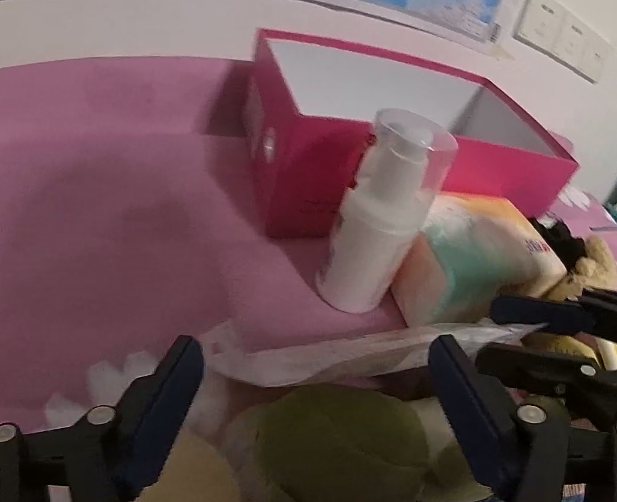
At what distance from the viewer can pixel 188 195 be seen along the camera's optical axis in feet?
0.861

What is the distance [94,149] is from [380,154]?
0.834 feet

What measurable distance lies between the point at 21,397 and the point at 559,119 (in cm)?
76.7

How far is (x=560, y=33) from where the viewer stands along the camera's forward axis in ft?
1.288

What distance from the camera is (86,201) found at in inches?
9.18

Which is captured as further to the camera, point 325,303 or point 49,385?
point 325,303

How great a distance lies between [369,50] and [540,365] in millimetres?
329

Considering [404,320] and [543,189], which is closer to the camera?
[404,320]

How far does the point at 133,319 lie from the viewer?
180 millimetres

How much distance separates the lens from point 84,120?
1.005 feet

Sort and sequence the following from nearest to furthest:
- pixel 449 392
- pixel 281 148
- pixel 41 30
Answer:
pixel 449 392 < pixel 281 148 < pixel 41 30

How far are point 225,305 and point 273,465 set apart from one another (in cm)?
10.9

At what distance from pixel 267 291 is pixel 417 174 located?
0.359 feet

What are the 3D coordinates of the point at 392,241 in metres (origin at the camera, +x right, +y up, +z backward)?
(0.043, 0.004, -0.186)

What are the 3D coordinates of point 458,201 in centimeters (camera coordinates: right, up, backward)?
(10.3, 3.4, -23.9)

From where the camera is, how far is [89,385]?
0.147 metres

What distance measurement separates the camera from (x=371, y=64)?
34.4cm

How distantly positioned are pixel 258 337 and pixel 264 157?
0.425 ft

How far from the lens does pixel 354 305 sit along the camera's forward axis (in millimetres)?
218

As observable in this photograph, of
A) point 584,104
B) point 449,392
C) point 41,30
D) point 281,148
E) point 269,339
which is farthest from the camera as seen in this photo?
point 584,104

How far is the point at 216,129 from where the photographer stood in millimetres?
359

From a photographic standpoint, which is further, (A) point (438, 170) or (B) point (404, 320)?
(B) point (404, 320)

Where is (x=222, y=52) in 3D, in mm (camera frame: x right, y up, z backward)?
(-93, 211, -348)
